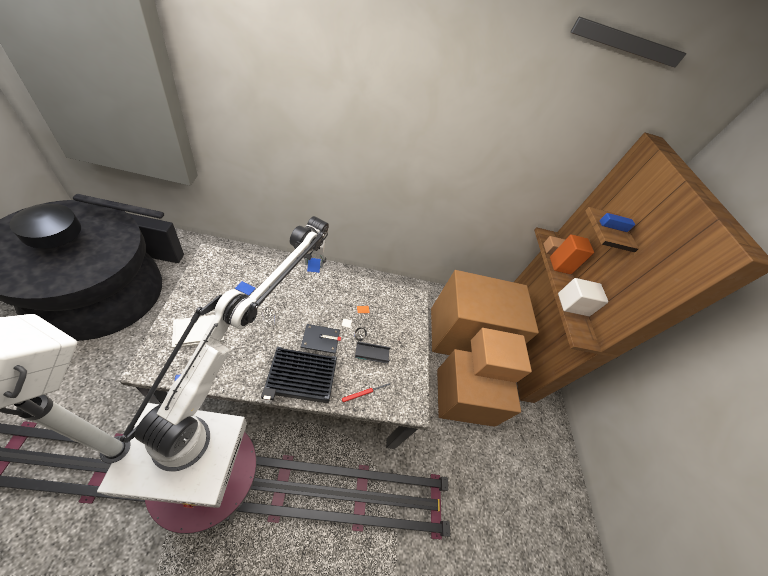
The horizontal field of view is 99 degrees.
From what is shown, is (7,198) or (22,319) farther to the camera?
(7,198)

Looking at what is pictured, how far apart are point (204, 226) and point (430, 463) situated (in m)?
2.430

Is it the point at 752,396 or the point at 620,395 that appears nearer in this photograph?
the point at 752,396

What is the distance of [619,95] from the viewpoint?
1706mm

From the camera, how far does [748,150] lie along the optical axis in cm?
165.8

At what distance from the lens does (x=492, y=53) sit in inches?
63.22

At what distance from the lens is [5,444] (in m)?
1.662

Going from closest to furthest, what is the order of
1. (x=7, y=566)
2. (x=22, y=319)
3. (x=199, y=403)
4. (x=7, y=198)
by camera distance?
(x=22, y=319)
(x=199, y=403)
(x=7, y=566)
(x=7, y=198)

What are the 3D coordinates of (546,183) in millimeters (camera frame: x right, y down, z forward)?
(1049, -674, 2131)

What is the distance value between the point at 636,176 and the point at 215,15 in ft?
7.607

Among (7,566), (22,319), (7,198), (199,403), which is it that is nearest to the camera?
(22,319)

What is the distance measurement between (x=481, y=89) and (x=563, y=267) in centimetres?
117.7

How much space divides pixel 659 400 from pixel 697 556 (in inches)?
27.41

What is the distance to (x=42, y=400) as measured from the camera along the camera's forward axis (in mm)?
794

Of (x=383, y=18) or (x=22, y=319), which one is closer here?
(x=22, y=319)

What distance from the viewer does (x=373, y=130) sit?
6.383 feet

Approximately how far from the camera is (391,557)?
1.743 meters

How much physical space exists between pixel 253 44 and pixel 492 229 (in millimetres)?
1844

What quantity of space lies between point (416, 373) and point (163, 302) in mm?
1825

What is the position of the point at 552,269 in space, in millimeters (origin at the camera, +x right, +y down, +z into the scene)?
(1103, -121, 2161)

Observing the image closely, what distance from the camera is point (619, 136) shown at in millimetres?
1867

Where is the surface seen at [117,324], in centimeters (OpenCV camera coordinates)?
(-166.9, 22.9, 206.8)

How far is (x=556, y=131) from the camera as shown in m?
1.871
